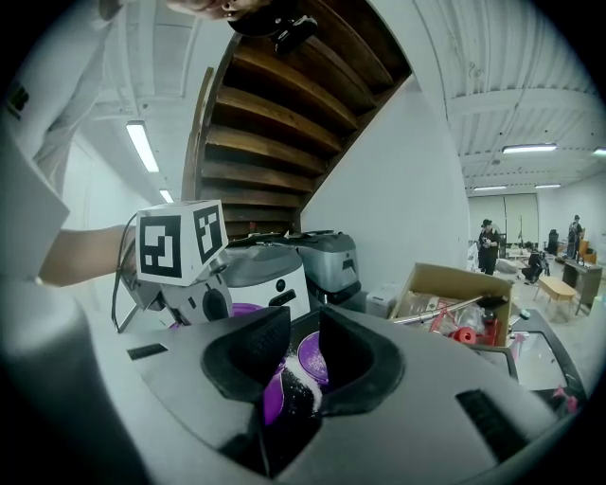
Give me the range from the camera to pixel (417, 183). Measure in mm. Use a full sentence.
Pixel (417, 183) lies at roughly 920 mm from the camera.
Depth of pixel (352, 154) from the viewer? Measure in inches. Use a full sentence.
From where the picture was taken, pixel (352, 154) is about 49.9 in away.
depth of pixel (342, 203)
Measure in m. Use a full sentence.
Relative to the camera, pixel (342, 203) sits at a depth of 1.443 m.
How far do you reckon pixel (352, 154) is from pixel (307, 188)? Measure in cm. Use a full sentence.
A straight line from pixel (352, 154) to pixel (307, 188) would be 61.3 cm long.
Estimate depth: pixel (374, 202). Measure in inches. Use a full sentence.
Pixel (374, 202) has a depth from the camera of 47.0 in.
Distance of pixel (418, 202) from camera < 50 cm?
No
